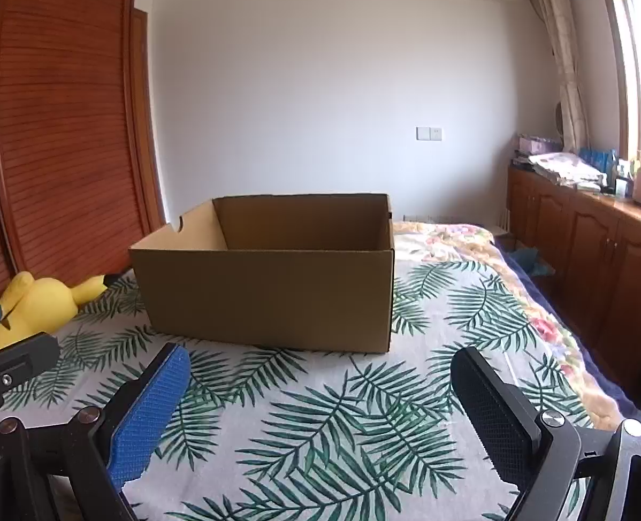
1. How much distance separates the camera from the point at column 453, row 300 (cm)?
42.9 centimetres
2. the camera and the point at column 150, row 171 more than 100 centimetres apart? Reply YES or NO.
YES
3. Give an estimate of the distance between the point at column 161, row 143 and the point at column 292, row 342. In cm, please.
231.3 centimetres
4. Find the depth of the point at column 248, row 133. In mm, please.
2064 millimetres
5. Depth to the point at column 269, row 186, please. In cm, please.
220.4 centimetres
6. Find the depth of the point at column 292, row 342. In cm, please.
35.8 centimetres
